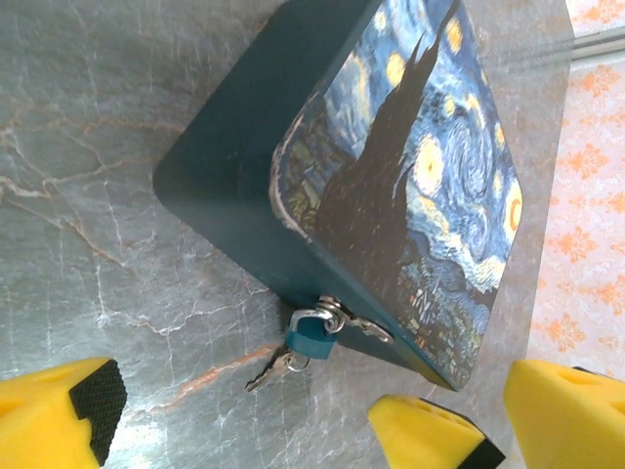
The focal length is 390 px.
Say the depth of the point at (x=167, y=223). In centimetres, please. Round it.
15 centimetres
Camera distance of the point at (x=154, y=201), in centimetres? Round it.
15 centimetres
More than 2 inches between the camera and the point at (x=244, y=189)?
yes
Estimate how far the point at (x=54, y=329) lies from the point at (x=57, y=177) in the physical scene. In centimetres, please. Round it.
5 centimetres
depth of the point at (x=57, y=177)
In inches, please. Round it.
5 inches
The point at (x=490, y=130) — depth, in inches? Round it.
8 inches
